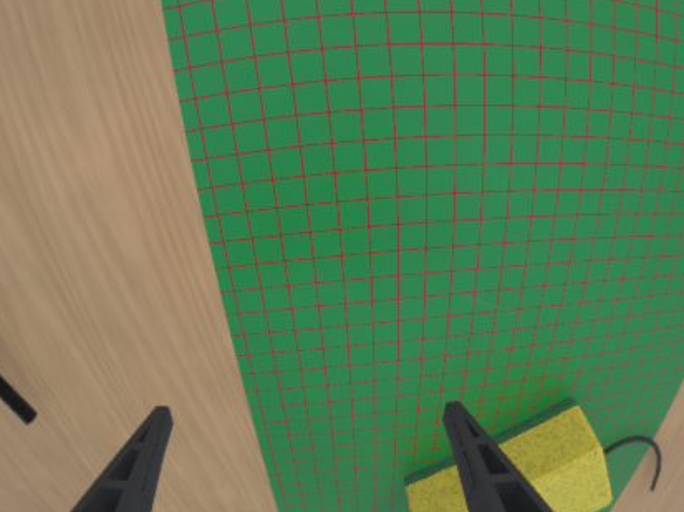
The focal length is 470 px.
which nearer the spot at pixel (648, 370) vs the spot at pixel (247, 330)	spot at pixel (247, 330)
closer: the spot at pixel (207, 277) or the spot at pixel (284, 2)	spot at pixel (284, 2)
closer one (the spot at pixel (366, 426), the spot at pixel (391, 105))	spot at pixel (391, 105)
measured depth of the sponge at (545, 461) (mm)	207
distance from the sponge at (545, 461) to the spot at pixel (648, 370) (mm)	87
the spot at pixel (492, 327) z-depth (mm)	204
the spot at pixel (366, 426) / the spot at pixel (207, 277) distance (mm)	113
